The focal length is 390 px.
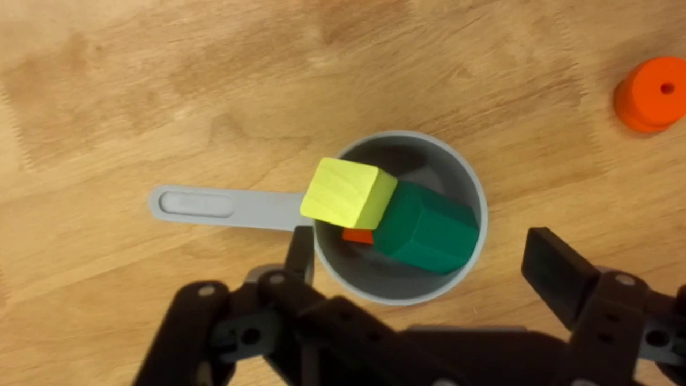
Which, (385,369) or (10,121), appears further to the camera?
(10,121)

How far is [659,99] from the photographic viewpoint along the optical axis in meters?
0.217

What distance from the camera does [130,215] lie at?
262 mm

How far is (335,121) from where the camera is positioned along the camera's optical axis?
250 millimetres

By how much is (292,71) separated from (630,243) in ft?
0.774

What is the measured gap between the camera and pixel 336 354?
85 mm

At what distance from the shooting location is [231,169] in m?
0.256

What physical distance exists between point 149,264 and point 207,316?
19.3 centimetres

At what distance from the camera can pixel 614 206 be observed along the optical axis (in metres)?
0.242

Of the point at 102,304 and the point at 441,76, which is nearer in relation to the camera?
the point at 441,76

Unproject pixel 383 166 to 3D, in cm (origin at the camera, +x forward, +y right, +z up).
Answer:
(24.6, 2.4, 1.8)

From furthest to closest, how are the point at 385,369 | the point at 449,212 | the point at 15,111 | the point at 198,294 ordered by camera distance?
1. the point at 15,111
2. the point at 449,212
3. the point at 198,294
4. the point at 385,369

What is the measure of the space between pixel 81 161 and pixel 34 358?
0.468 feet

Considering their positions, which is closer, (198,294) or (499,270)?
(198,294)

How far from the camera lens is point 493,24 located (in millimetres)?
240

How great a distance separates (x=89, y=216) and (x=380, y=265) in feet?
0.645

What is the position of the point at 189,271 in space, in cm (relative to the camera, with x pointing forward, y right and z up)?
(26.2, -10.3, -5.1)

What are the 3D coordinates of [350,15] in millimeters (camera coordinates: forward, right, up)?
(245, 3, 112)

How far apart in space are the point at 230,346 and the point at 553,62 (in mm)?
239

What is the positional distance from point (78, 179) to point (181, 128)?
79 millimetres

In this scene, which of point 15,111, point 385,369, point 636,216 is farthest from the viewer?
point 15,111

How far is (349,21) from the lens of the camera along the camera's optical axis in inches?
9.67

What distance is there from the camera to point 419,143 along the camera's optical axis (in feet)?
0.659
